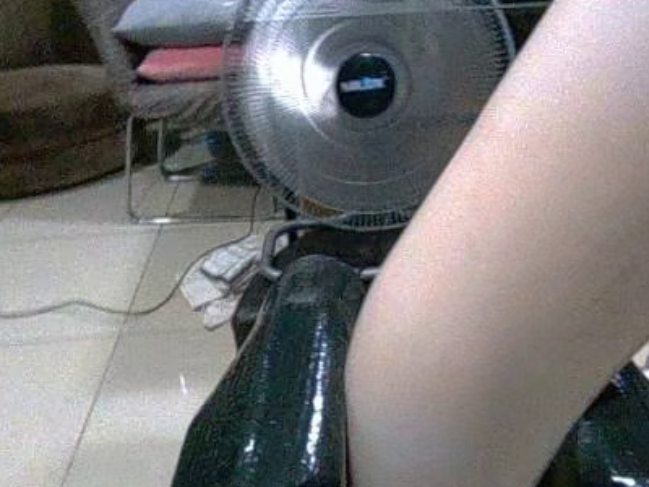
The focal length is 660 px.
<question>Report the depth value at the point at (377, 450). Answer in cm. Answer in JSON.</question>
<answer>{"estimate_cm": 6.2}</answer>
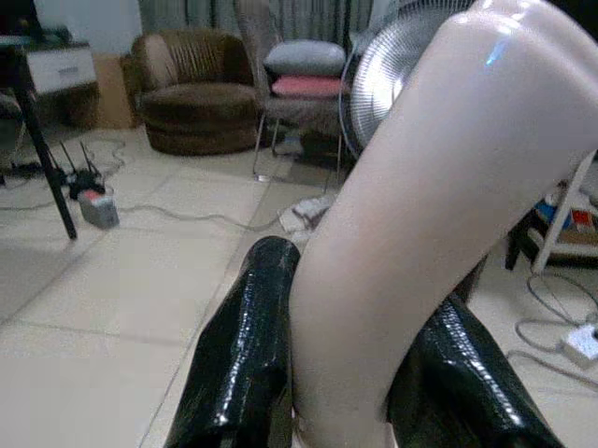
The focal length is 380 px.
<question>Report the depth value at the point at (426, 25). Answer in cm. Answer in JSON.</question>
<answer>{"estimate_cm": 82.0}</answer>
